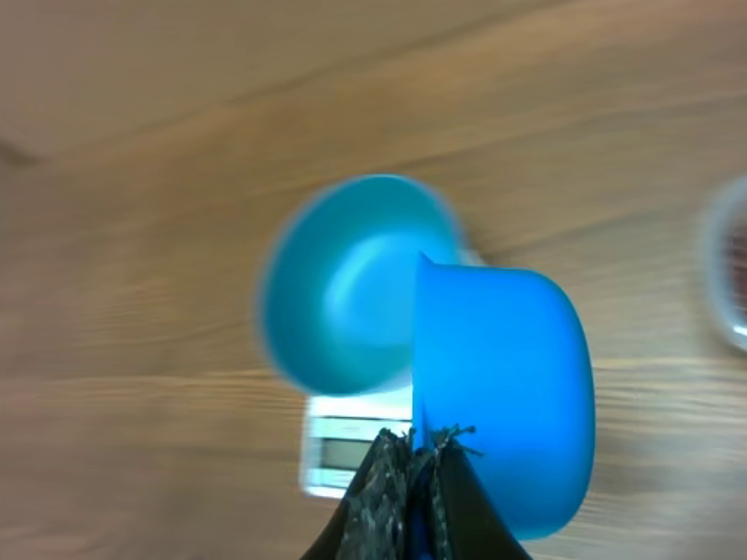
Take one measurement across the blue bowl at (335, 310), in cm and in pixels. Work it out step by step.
Actual size ≈ 16.8 cm
Edges: (309, 392), (400, 177)
Size in the image = sqrt((400 - 309)^2 + (392 - 177)^2) = 233 px
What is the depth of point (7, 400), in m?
0.65
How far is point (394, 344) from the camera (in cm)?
40.1
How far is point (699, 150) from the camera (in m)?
0.40
